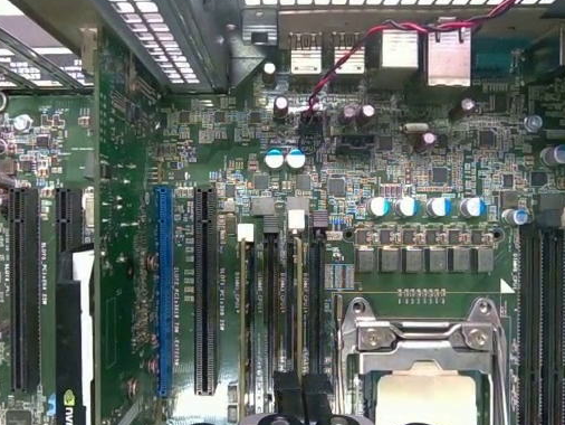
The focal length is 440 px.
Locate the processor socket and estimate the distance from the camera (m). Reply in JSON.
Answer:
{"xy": [421, 389], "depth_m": 0.190}

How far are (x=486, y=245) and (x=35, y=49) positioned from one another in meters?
0.196

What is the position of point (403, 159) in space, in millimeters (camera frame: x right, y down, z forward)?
(54, -24, 199)

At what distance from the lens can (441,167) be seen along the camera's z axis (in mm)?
198

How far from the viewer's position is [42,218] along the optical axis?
197 mm

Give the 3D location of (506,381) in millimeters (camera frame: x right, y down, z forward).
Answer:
(100, 76, 197)

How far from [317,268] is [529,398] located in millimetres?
110

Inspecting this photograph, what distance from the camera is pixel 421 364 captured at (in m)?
0.191

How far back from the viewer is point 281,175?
0.651 ft

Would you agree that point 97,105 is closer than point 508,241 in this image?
Yes

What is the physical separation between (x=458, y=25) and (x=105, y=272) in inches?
5.00

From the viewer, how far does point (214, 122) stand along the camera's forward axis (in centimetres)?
19.9

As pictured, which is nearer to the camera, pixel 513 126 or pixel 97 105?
pixel 97 105

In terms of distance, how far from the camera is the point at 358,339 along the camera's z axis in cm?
19.1

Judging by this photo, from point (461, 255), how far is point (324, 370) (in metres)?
0.078

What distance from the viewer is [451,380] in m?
0.190

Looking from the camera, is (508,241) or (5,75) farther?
(508,241)

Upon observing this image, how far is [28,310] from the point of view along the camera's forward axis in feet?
0.624
